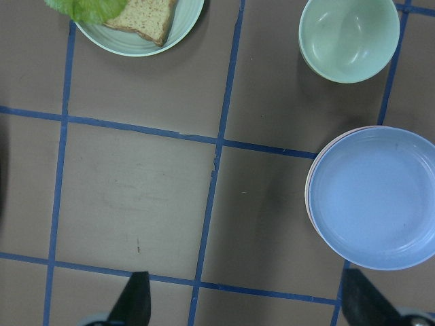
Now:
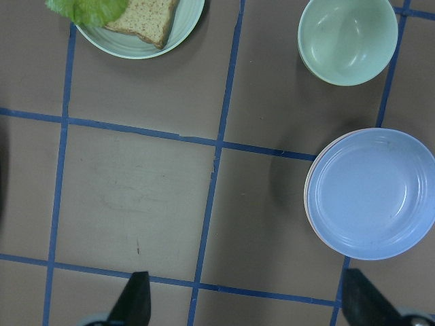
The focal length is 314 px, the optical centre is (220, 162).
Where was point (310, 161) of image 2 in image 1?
[311, 160]
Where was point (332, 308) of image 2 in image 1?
[333, 306]
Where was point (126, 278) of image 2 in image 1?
[127, 277]
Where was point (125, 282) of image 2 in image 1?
[125, 282]
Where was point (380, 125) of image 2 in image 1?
[381, 123]
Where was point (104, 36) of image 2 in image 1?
[103, 33]
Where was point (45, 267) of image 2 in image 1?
[46, 266]
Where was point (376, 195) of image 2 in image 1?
[378, 194]
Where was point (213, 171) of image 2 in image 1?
[213, 169]
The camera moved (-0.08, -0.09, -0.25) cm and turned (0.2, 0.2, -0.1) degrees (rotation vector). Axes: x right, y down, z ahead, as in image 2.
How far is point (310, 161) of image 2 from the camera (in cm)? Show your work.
Same point in image 1: (311, 160)
Lens distortion: small
Corrected for the turn = (311, 160) rotated by (-0.2, -0.2, 0.1) degrees = (310, 161)
Shift in x = 310 - 310 = 0 px, too small to triangulate
Depth by eye ≈ 50.1 cm
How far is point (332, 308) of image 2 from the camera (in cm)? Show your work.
Same point in image 1: (333, 306)
Lens distortion: small
Corrected for the turn = (333, 306) rotated by (-0.2, -0.2, 0.1) degrees = (332, 307)
Shift in y = 307 - 308 = -1 px, too small to triangulate
Depth by eye ≈ 53.5 cm
